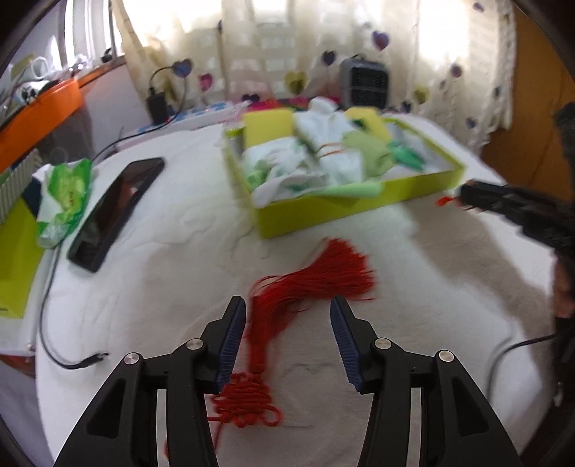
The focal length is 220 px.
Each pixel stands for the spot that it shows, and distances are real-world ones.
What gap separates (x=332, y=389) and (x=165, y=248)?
164 millimetres

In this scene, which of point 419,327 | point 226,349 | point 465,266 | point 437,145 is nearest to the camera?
point 226,349

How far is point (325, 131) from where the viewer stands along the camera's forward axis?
0.620 ft

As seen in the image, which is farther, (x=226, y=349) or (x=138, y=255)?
(x=138, y=255)

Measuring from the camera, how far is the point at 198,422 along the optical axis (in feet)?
0.135

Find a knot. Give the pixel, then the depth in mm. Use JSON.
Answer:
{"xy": [308, 284], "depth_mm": 145}

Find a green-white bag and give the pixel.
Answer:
(68,194)

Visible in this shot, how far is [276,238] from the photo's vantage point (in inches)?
6.92

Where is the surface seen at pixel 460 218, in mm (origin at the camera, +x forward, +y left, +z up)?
(195, -200, 29)

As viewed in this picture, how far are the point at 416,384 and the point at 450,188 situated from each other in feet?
0.878

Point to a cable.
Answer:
(90, 361)

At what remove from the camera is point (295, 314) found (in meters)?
0.138

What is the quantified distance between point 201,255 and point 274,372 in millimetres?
102

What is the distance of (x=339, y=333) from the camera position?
9.5 cm

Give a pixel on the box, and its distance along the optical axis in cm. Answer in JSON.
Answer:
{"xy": [344, 208], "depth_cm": 17.8}

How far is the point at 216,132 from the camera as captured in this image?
30.9 cm

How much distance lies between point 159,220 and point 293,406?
19.1cm

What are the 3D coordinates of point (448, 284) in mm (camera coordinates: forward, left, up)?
(147, -135, -34)

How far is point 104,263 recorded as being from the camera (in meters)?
0.157

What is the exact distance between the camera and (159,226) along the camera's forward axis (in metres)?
0.183

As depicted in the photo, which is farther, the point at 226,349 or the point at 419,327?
the point at 419,327

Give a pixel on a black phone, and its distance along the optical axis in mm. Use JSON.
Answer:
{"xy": [115, 212], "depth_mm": 182}
